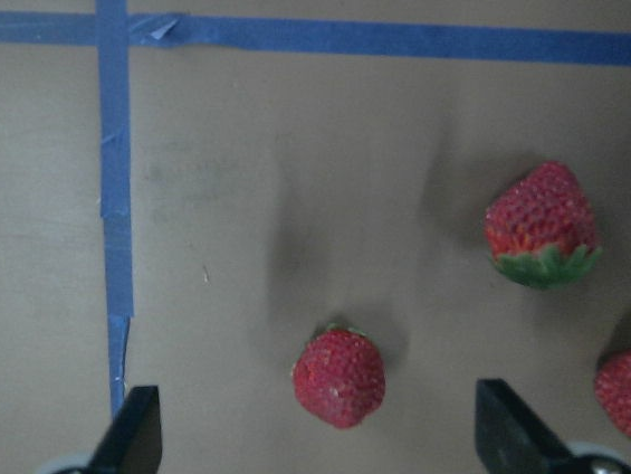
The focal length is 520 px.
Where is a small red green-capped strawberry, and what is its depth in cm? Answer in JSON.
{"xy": [612, 384], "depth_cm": 17.1}
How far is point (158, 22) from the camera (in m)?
0.164
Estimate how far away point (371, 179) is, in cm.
17.4
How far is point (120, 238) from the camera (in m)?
0.184
